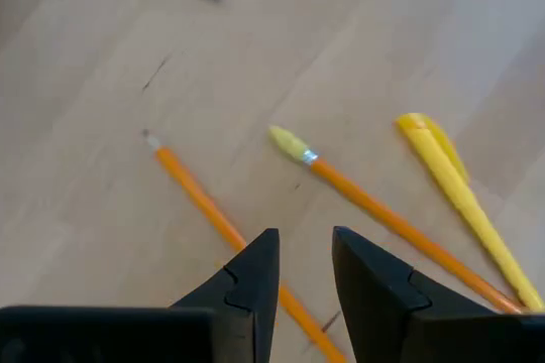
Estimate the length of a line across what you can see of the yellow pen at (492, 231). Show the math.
Real span ≈ 14.3 cm
Endpoints: (410, 113), (544, 307)
Apparent span = √((544 − 410)² + (307 − 113)²) = 236 px
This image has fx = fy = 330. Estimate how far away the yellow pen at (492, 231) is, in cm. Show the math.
Distance from the camera = focal length × real span / apparent span = 330 × 14.3 / 236 = 20.0 cm
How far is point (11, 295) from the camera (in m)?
0.172
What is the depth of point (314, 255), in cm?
18.9
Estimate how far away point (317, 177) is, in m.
0.192
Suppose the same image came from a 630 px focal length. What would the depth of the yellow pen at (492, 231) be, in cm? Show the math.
Distance from the camera = focal length × real span / apparent span = 630 × 14.3 / 236 = 38.2 cm
